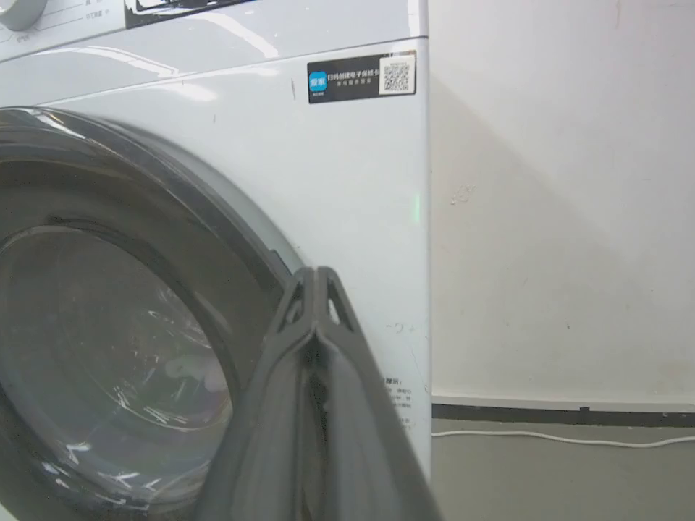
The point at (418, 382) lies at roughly 27.0cm from the camera.
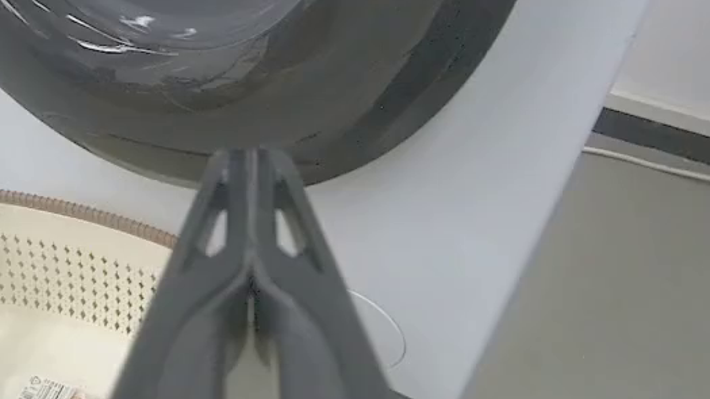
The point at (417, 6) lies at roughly 33.5cm from the camera.
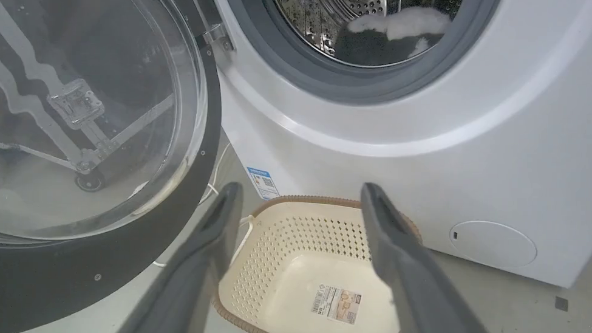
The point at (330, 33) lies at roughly 53.1cm from the camera.
